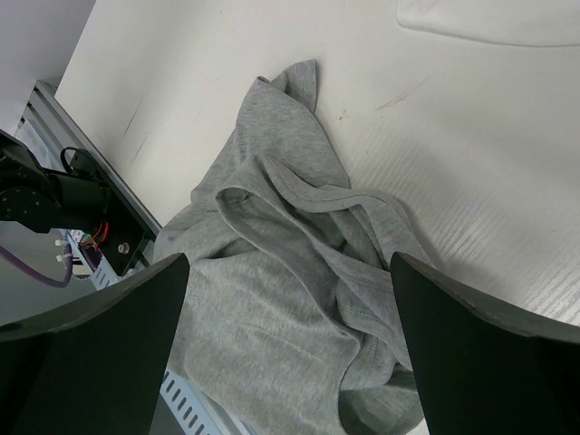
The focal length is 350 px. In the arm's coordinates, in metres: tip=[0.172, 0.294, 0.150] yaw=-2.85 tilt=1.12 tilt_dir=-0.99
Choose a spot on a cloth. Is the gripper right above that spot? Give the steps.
Cloth: at (288, 337)
Spot straight below the gripper: (354, 267)
Offset right in the image: about -0.072 m
Offset up in the image: about -0.053 m
Image right, in the arm's axes = (cos(yaw), sin(yaw)) = (cos(-2.85), sin(-2.85)) = (-0.958, -0.287)
Image up, in the arm's axes = (-sin(yaw), cos(yaw)) = (0.287, -0.958)
Move = offset right * image right + offset up * image up = -0.072 * (-0.958, -0.287) + (-0.053) * (0.287, -0.958) = (0.054, 0.071) m
Goal = tip + move = (0.172, 0.294) + (0.054, 0.071) = (0.226, 0.365) m
Distance to move = sqrt(0.054^2 + 0.071^2) = 0.089 m
Lined up (within 0.02 m)? 0.089 >= 0.02, so no
